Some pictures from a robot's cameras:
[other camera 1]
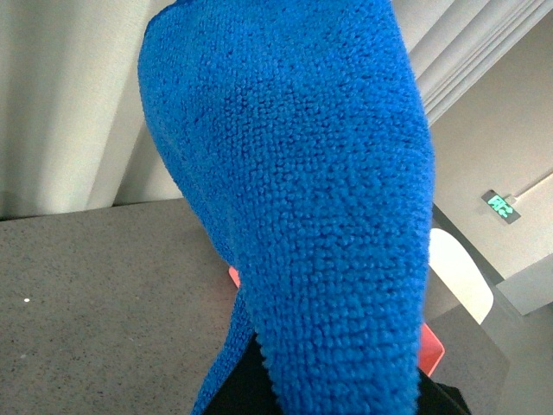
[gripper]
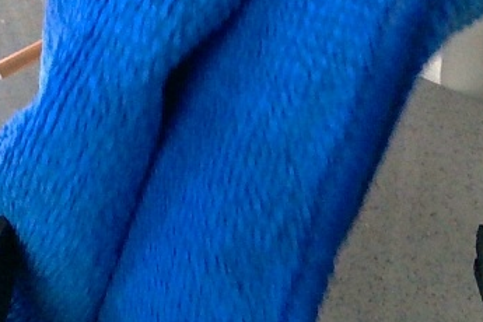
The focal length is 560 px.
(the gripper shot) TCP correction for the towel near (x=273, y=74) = 0.4 cm right, then 3.6 cm up
